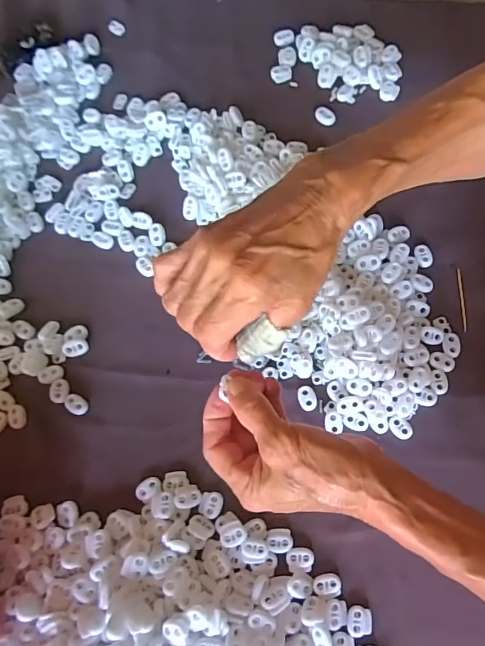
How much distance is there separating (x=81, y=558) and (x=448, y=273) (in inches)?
15.80

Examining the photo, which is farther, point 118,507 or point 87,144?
point 87,144

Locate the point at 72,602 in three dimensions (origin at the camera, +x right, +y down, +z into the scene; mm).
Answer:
(-127, 217, 331)

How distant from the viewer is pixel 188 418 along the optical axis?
396 millimetres

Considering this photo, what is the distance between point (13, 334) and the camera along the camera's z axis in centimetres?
46.3

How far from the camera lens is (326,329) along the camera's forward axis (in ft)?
1.279

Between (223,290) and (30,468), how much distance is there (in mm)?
282

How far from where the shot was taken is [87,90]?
1.842 feet

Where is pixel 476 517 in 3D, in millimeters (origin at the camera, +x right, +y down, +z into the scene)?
(145, 121, 233)

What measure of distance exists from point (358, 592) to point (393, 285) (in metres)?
0.266

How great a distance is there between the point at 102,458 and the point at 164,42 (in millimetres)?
462

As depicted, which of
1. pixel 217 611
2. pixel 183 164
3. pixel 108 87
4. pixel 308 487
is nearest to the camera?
pixel 308 487

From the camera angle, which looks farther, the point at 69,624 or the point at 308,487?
the point at 69,624

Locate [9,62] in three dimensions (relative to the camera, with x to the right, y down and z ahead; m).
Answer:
(-0.236, -0.266, 0.585)

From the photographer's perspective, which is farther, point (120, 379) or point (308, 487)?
point (120, 379)

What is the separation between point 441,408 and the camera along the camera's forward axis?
0.346m

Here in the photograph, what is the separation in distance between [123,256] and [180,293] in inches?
8.75

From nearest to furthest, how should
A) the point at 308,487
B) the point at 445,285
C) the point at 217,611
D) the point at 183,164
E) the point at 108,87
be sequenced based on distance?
1. the point at 308,487
2. the point at 217,611
3. the point at 445,285
4. the point at 183,164
5. the point at 108,87

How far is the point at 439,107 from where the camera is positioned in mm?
279

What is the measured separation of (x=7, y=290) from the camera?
48.8 cm

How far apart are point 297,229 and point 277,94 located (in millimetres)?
334

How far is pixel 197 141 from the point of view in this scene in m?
0.504

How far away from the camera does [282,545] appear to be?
13.04 inches
